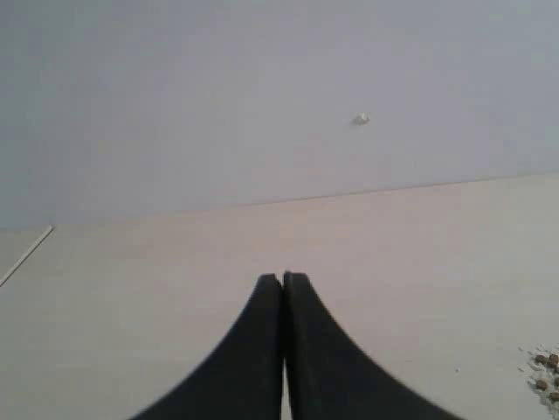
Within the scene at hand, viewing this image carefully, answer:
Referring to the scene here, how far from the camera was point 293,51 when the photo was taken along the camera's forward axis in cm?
57.6

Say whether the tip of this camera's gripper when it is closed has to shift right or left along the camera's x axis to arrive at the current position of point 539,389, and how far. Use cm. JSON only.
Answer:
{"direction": "right", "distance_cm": 20.0}

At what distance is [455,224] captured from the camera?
22.61 inches

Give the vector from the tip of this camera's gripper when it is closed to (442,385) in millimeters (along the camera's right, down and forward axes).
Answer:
(130, 124, 228)

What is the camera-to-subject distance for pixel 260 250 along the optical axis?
22.28 inches

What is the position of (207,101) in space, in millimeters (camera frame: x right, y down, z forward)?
(-99, -125, 604)

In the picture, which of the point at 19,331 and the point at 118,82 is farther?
the point at 118,82

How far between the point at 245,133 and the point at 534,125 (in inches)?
16.83

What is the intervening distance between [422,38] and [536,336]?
38.4cm

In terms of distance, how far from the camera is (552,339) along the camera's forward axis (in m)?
0.379

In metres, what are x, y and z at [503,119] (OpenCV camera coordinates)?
(0.331, -0.104, 0.636)

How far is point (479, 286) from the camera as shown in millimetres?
455

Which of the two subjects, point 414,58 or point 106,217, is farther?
point 106,217

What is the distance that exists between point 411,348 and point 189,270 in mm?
280

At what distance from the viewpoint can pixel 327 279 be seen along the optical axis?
0.492 meters

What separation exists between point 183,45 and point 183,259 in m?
0.279

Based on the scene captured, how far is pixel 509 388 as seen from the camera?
339mm

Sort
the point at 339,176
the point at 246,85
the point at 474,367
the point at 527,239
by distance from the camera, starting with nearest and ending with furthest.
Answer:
the point at 474,367, the point at 527,239, the point at 246,85, the point at 339,176

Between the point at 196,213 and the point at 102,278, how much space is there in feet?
0.613

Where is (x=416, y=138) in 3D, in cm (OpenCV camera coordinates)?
(20.7, -7.7, 64.6)

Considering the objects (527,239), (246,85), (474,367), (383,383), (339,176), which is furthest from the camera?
(339,176)

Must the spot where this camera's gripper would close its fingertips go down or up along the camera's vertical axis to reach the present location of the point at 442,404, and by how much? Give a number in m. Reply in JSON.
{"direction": "down", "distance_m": 0.131}

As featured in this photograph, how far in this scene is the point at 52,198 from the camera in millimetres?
670

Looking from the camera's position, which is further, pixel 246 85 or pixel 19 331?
pixel 246 85

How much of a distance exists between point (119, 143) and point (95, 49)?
13.2 cm

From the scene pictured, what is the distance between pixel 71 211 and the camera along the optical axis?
2.238 feet

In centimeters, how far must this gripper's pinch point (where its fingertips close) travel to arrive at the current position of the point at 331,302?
35.0
